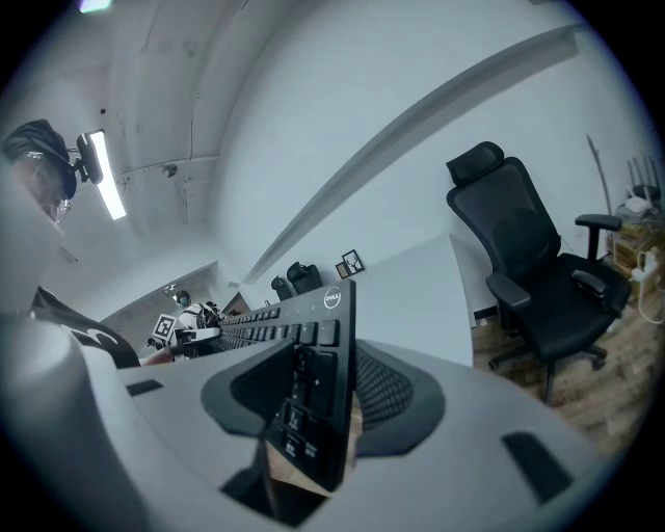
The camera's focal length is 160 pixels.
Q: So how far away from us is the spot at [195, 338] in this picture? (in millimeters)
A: About 296 mm.
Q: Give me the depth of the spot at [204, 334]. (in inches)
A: Roughly 12 in.
